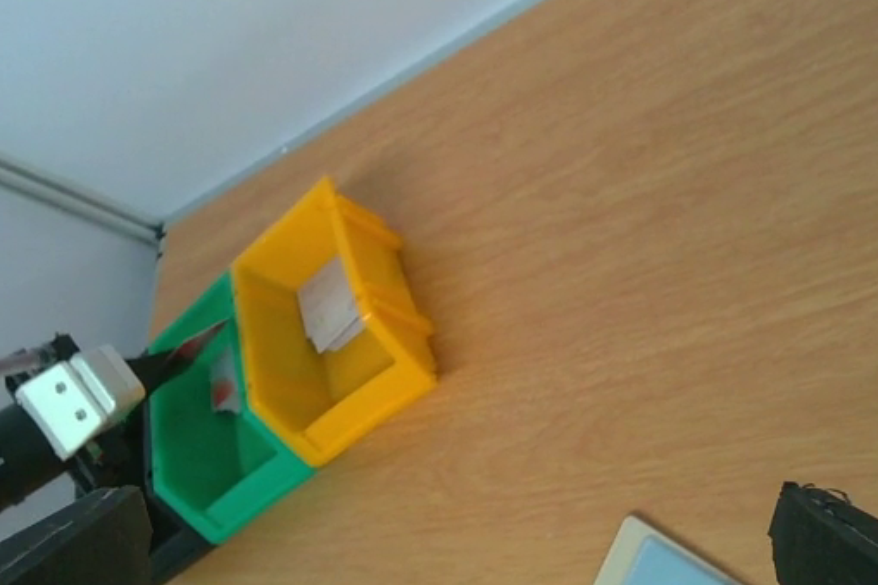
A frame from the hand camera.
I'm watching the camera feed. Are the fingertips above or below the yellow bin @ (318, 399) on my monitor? Below.
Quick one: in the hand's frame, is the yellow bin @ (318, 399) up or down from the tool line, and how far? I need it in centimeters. Down 23.1cm.
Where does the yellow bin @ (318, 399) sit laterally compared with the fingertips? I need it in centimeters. Left 10.8cm.
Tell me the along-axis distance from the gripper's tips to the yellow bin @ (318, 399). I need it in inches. 14.1in.
